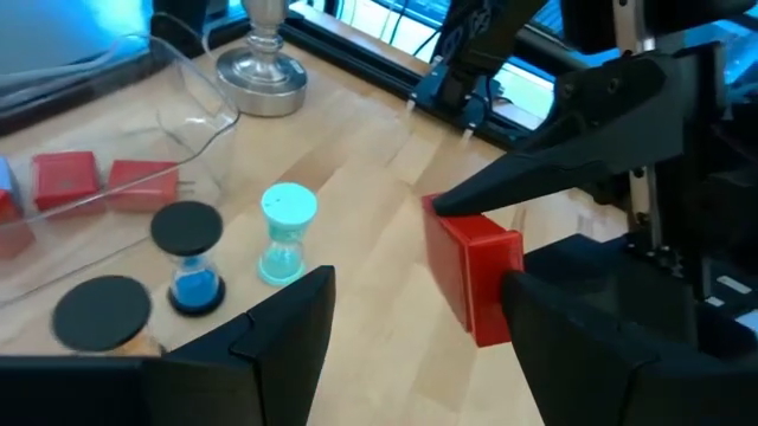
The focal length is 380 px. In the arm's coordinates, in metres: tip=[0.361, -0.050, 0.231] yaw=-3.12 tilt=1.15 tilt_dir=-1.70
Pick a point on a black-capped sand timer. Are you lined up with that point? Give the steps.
Black-capped sand timer: at (187, 224)
Spot straight below the gripper: below the picture
Gap right in the picture: about -0.108 m
Gap up in the picture: about 0.120 m
Picture right, in the arm's axes = (cos(yaw), sin(yaw)) = (cos(-3.12), sin(-3.12)) = (-1.000, -0.022)
Picture up, in the arm's axes = (-sin(yaw), cos(yaw)) = (0.022, -1.000)
Move = gap right * picture right + gap up * picture up = -0.108 * (-1.000, -0.022) + 0.120 * (0.022, -1.000) = (0.111, -0.118) m
Goal = tip + move = (0.361, -0.050) + (0.111, -0.118) = (0.472, -0.168) m
Length of the move = sqrt(0.111^2 + (-0.118)^2) = 0.162 m
Lined up (within 0.02 m)? 0.162 >= 0.02, so no
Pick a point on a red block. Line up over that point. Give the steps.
Red block: at (475, 250)
Spot straight below the gripper: below the picture
Gap right in the picture: about 0.013 m
Gap up in the picture: about 0.006 m
Picture right, in the arm's axes = (cos(yaw), sin(yaw)) = (cos(-3.12), sin(-3.12)) = (-1.000, -0.022)
Picture up, in the arm's axes = (-sin(yaw), cos(yaw)) = (0.022, -1.000)
Move = gap right * picture right + gap up * picture up = 0.013 * (-1.000, -0.022) + 0.006 * (0.022, -1.000) = (-0.013, -0.006) m
Goal = tip + move = (0.361, -0.050) + (-0.013, -0.006) = (0.348, -0.056) m
Length of the move = sqrt((-0.013)^2 + (-0.006)^2) = 0.014 m
Lined up before moving (within 0.02 m)? 0.014 < 0.02, so yes
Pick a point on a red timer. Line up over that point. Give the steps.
Red timer: at (66, 184)
Spot straight below the gripper: below the picture
Gap right in the picture: about -0.240 m
Gap up in the picture: about 0.196 m
Picture right, in the arm's axes = (cos(yaw), sin(yaw)) = (cos(-3.12), sin(-3.12)) = (-1.000, -0.022)
Picture up, in the arm's axes = (-sin(yaw), cos(yaw)) = (0.022, -1.000)
Move = gap right * picture right + gap up * picture up = -0.240 * (-1.000, -0.022) + 0.196 * (0.022, -1.000) = (0.244, -0.191) m
Goal = tip + move = (0.361, -0.050) + (0.244, -0.191) = (0.605, -0.241) m
Length of the move = sqrt(0.244^2 + (-0.191)^2) = 0.310 m
Lined up before moving (within 0.02 m)? 0.310 >= 0.02, so no
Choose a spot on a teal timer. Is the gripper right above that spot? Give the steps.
Teal timer: at (288, 200)
Spot straight below the gripper: below the picture
Gap right in the picture: about -0.046 m
Gap up in the picture: about 0.162 m
Picture right, in the arm's axes = (cos(yaw), sin(yaw)) = (cos(-3.12), sin(-3.12)) = (-1.000, -0.022)
Picture up, in the arm's axes = (-sin(yaw), cos(yaw)) = (0.022, -1.000)
Move = gap right * picture right + gap up * picture up = -0.046 * (-1.000, -0.022) + 0.162 * (0.022, -1.000) = (0.050, -0.161) m
Goal = tip + move = (0.361, -0.050) + (0.050, -0.161) = (0.411, -0.211) m
Length of the move = sqrt(0.050^2 + (-0.161)^2) = 0.169 m
Lined up (within 0.02 m)? 0.169 >= 0.02, so no
